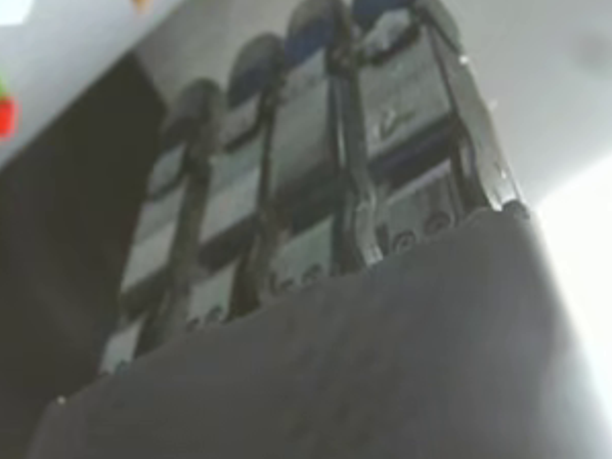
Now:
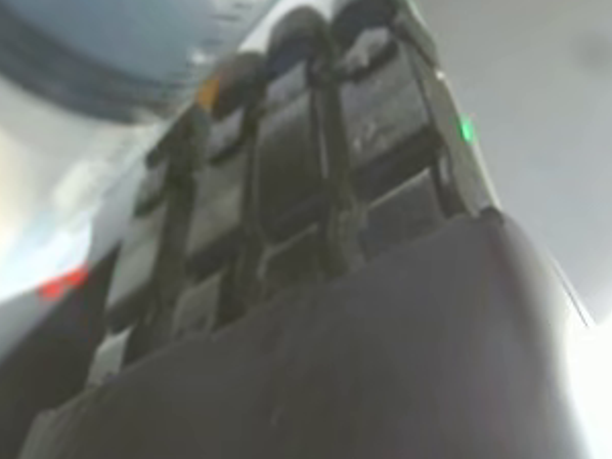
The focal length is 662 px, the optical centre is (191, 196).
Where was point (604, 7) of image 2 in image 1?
out of view
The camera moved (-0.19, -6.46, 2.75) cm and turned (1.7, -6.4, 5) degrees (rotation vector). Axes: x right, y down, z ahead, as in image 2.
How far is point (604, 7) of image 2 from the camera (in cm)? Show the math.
Match in image 1: out of view, so can't triangulate
Estimated depth ≈ 44.7 cm
